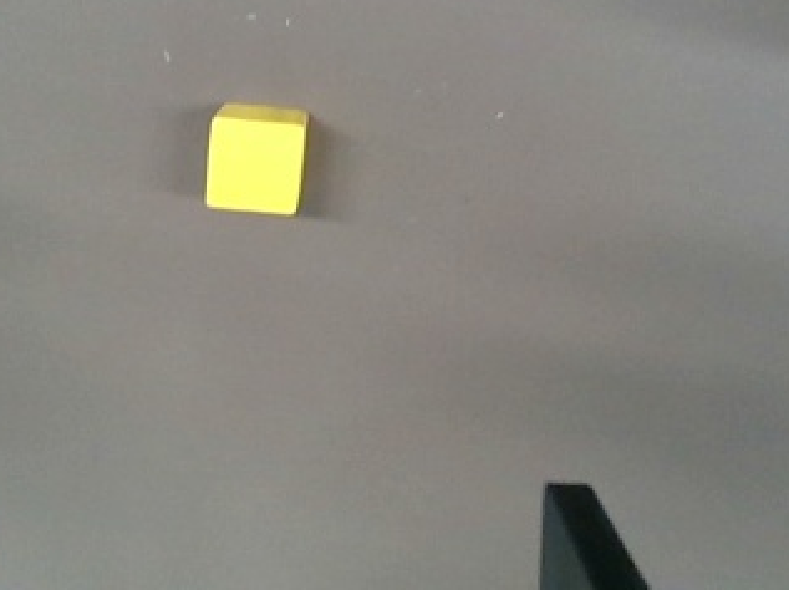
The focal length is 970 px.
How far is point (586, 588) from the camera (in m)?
0.12
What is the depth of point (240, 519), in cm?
61.7
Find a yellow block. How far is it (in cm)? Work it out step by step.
Position in the image: (257, 140)
Endpoints: (210, 154), (302, 163)
Size in the image = sqrt((302 - 210)**2 + (163 - 154)**2) = 92 px
True size ~ 4.9 cm
Distance = focal length * true size / size in the image = 970 * 4.9 / 92 = 51.7 cm
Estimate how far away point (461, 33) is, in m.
0.54
